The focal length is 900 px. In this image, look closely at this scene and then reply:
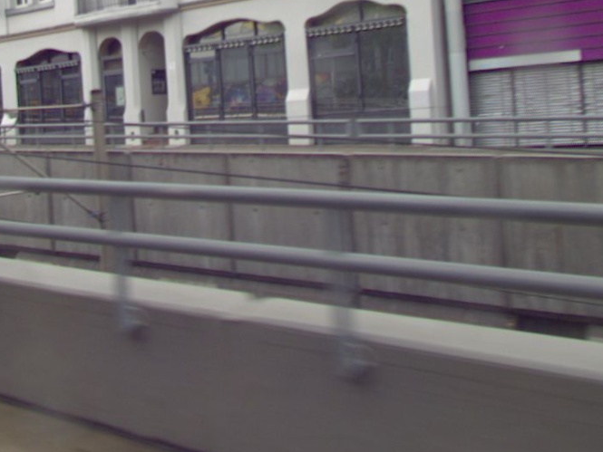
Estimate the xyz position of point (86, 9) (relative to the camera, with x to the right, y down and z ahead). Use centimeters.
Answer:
(-719, -702, 2924)

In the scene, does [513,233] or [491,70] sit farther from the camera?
[491,70]

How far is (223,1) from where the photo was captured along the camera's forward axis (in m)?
26.3

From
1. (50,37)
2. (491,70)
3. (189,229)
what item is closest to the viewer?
(189,229)

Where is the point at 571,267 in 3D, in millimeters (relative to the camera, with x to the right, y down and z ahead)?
(2952, 411, 10900)

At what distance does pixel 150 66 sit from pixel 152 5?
2.43 m

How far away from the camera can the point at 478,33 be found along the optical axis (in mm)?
23604

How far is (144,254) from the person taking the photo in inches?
566

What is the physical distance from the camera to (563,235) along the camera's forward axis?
10.8 m

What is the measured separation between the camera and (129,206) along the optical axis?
14407mm

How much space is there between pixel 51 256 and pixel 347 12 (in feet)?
41.0

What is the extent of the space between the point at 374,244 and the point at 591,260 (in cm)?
261

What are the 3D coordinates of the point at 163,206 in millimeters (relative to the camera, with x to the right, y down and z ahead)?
(-2150, -286, 14007)

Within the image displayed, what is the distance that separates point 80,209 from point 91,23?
15.1 meters

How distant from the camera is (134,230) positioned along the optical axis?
14.4 meters

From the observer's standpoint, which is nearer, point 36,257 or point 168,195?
point 168,195

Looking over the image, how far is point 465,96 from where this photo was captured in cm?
2356

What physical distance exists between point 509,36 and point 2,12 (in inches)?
722

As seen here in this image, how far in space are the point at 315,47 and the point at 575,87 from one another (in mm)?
6763

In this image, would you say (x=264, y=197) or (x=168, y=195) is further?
(x=168, y=195)

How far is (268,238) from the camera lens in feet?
42.7

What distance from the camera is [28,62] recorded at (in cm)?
3118

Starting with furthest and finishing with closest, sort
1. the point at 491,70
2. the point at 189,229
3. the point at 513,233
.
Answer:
the point at 491,70 > the point at 189,229 > the point at 513,233
